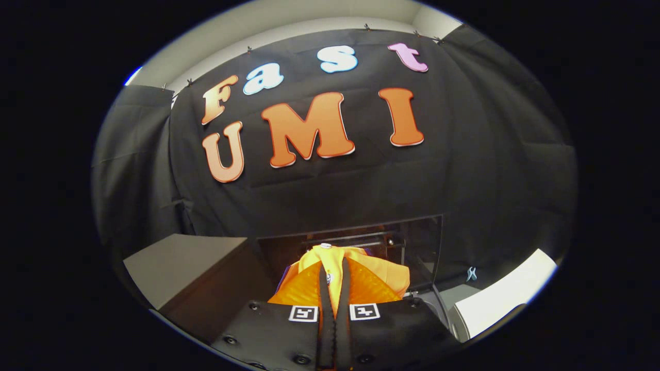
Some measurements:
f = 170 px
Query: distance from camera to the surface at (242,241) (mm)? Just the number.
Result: 336
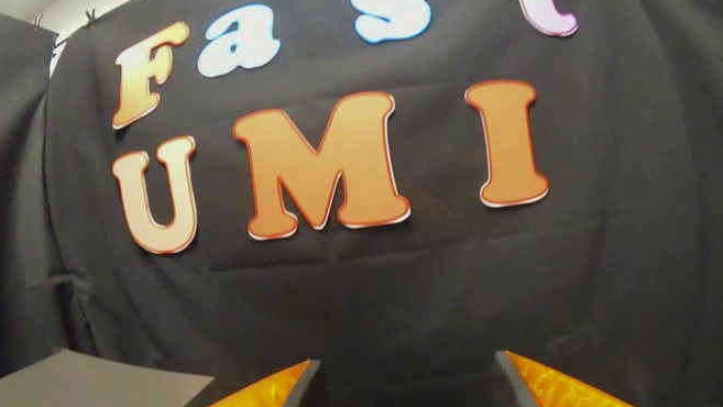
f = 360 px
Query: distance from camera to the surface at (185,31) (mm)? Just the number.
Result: 914
